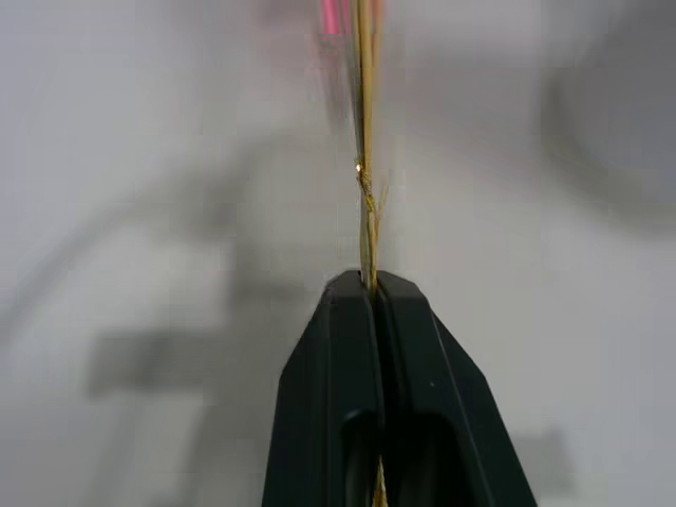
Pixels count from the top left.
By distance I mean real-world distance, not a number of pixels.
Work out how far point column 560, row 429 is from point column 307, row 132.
12.6 cm
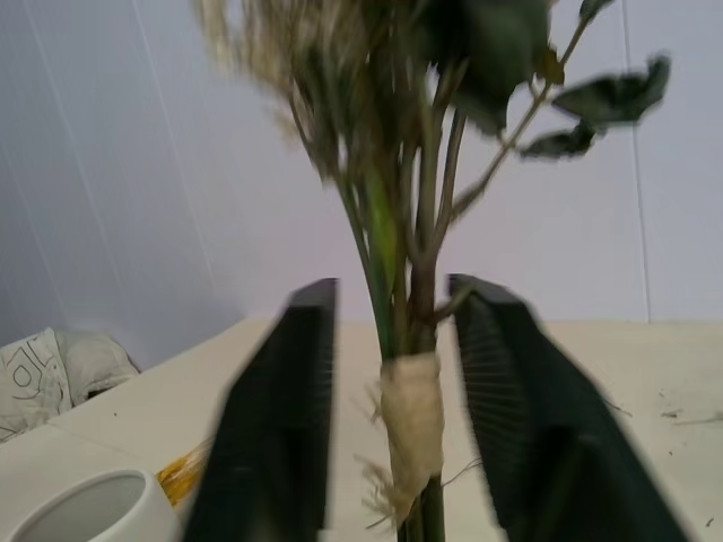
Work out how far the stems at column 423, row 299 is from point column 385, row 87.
4.5 cm
